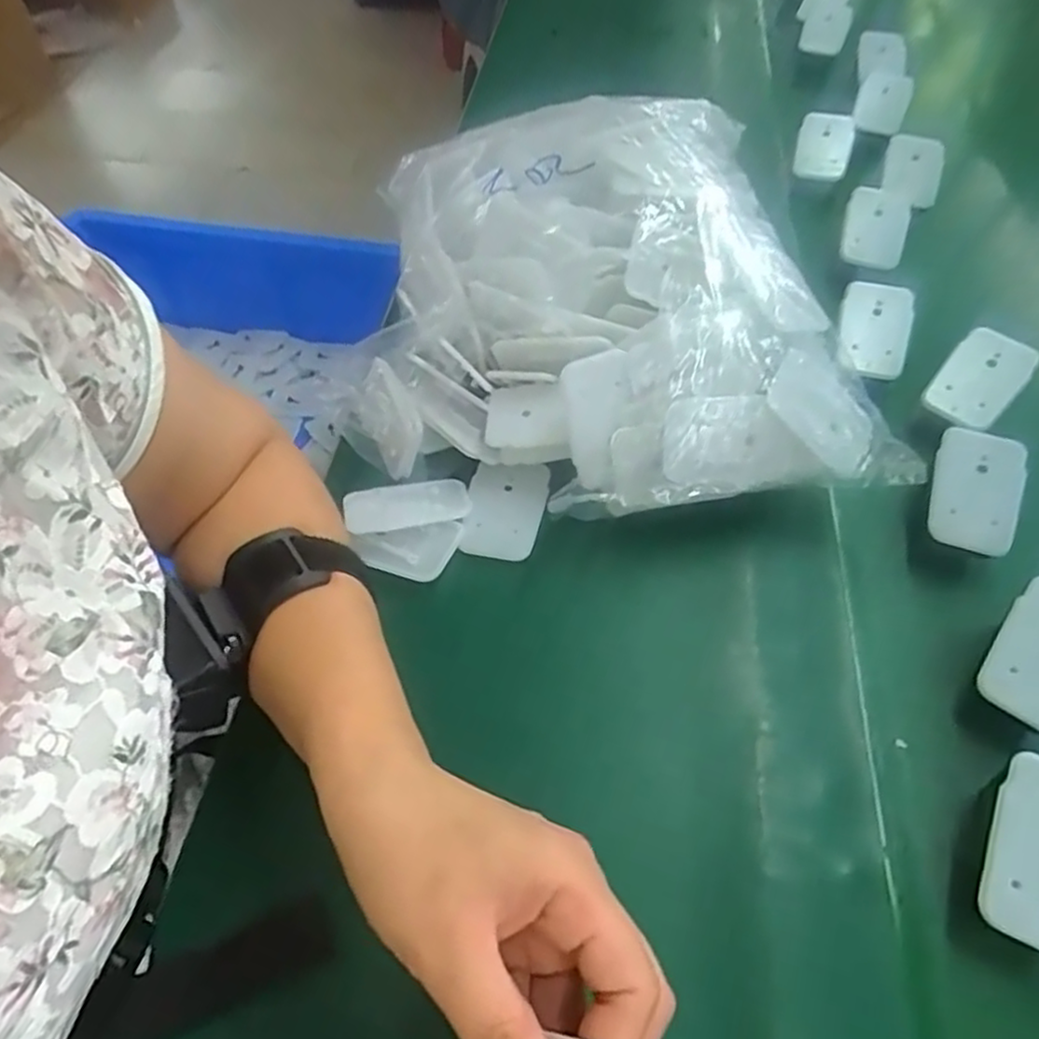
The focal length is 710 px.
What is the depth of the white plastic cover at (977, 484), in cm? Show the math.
Endpoints: (987, 433), (964, 550)
Actual size ≈ 6.4 cm
Size in the image = √((987 − 964)² + (550 − 433)²) = 119 px
Distance from the camera = focal length × actual size ÷ size in the image = 710 × 6.4 ÷ 119 = 38.2 cm
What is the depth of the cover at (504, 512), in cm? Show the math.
Endpoints: (519, 465), (502, 560)
Actual size ≈ 5.6 cm
Size in the image = √((519 − 502)² + (560 − 465)²) = 97 px
Distance from the camera = focal length × actual size ÷ size in the image = 710 × 5.6 ÷ 97 = 41.0 cm
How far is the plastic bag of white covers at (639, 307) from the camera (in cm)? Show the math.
Endpoints: (381, 457), (919, 457)
Actual size ≈ 32.2 cm
Size in the image = 919 − 381 = 538 px
Distance from the camera = focal length × actual size ÷ size in the image = 710 × 32.2 ÷ 538 = 42.5 cm
